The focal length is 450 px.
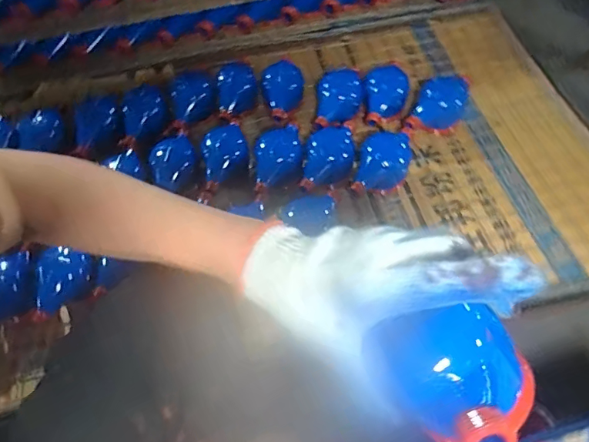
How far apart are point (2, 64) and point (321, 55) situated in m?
0.71

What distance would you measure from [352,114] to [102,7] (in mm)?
589

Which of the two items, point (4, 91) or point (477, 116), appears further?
point (4, 91)

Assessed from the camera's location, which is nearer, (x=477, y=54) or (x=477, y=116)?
(x=477, y=116)

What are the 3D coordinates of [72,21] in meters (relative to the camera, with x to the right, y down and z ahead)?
(-0.480, -0.431, 0.967)

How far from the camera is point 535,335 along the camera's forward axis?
77.8cm

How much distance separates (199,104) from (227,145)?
136 mm

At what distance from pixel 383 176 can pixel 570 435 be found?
0.42 m

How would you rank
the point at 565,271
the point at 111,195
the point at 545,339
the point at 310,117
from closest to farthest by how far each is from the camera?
the point at 111,195 → the point at 565,271 → the point at 545,339 → the point at 310,117

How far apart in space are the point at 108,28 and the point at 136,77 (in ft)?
0.45

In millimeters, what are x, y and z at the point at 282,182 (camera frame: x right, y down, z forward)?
(-20, -67, 779)

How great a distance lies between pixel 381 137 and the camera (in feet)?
2.50

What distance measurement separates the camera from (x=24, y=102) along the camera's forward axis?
1.00 m

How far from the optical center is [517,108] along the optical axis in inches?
34.17

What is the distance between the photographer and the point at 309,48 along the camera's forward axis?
977 millimetres

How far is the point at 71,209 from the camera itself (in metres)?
0.32

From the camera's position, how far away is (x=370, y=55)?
3.140 ft

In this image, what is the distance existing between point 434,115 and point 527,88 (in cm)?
23.5

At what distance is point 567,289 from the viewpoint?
654mm

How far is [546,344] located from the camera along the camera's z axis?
770 millimetres

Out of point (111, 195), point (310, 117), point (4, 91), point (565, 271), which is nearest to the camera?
point (111, 195)

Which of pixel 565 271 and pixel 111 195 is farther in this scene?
pixel 565 271

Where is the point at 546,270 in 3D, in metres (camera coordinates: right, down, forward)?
(0.375, 0.074, 0.686)
